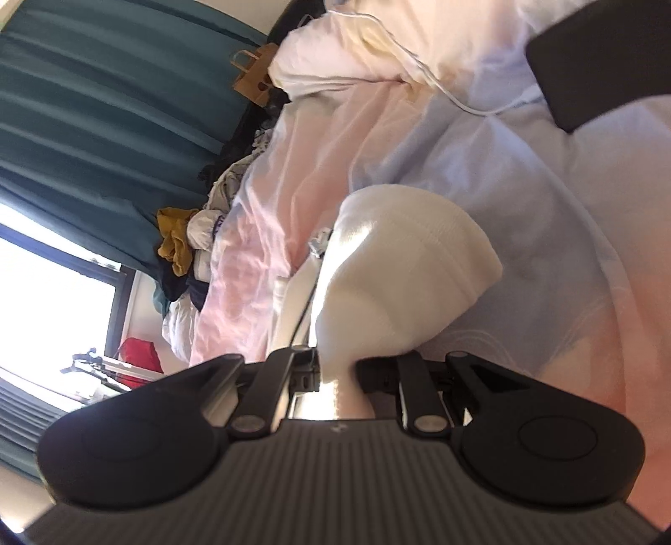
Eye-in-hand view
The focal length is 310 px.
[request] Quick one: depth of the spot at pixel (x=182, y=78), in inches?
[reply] 49.0 inches.
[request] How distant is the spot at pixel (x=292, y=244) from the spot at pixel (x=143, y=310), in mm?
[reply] 1472 millimeters.
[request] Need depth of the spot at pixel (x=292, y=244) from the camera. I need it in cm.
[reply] 29.9 centimeters.
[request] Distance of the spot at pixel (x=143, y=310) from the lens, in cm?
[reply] 137.0 centimeters.
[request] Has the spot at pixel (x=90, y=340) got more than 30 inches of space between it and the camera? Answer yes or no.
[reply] Yes.
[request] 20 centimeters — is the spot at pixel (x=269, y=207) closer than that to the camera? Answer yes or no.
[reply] No.
